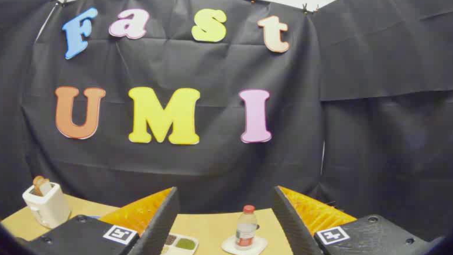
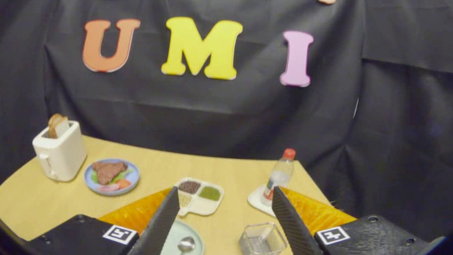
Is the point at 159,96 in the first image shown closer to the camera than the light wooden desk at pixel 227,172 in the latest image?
No
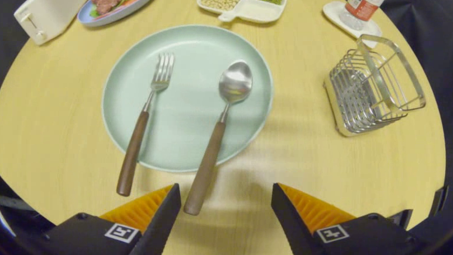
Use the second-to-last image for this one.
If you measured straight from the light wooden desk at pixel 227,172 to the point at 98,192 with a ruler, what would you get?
46.8 centimeters
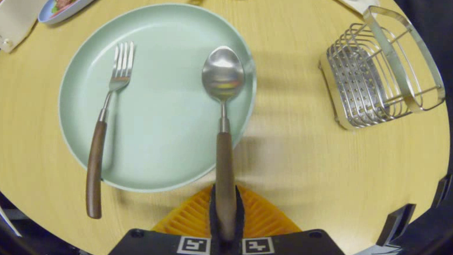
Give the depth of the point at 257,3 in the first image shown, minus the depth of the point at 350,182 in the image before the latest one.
75.0 centimeters
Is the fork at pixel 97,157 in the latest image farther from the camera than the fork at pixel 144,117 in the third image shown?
No
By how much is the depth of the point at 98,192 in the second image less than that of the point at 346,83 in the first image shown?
33.9 centimeters
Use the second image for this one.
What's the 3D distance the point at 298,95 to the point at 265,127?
23.9 centimeters
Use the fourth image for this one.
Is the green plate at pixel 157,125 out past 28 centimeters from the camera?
No
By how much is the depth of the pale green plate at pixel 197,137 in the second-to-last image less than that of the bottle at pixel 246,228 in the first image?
26.2 centimeters
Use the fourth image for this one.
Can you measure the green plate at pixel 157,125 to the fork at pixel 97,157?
6.6 centimeters
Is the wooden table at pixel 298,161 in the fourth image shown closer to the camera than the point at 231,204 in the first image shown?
Yes
